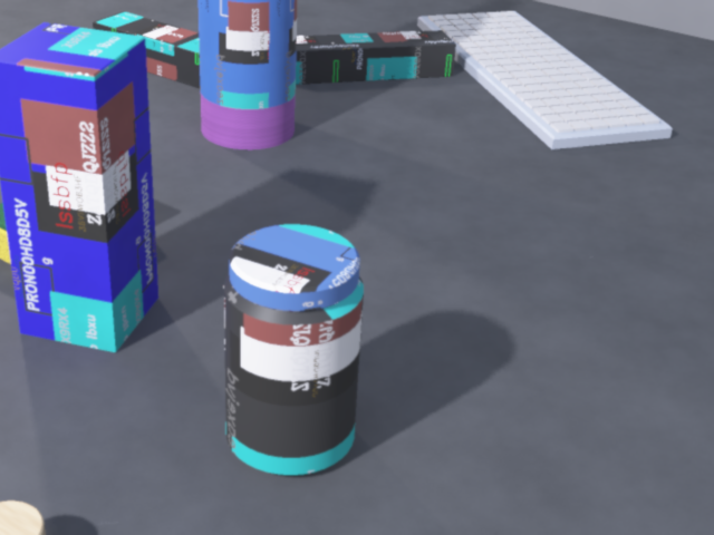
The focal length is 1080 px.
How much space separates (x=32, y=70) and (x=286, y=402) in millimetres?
241

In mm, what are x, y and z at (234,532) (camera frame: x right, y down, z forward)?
(-66, 143, 585)

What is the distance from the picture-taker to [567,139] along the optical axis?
3.366 ft

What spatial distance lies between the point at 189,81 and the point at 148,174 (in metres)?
0.42

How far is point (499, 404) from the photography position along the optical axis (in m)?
0.69

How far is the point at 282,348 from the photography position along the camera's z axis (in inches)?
22.48

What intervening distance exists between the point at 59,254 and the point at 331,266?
20.7 centimetres

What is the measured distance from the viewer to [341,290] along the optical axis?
569 millimetres

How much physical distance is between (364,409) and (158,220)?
28.4 cm

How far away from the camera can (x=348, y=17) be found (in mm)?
1333

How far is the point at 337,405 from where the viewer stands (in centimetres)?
60.4

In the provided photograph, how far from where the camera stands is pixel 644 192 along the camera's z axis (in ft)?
3.16

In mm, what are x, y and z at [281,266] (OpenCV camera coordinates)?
(-40, 0, 574)

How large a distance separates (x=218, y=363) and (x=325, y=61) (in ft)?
1.66

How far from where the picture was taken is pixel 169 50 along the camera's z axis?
1.11 metres

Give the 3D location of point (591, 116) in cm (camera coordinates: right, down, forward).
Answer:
(23.0, -14.8, 106.1)

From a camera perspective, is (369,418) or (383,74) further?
(383,74)

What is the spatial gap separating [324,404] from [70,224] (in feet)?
0.67

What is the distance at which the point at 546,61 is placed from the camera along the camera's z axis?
3.896 ft
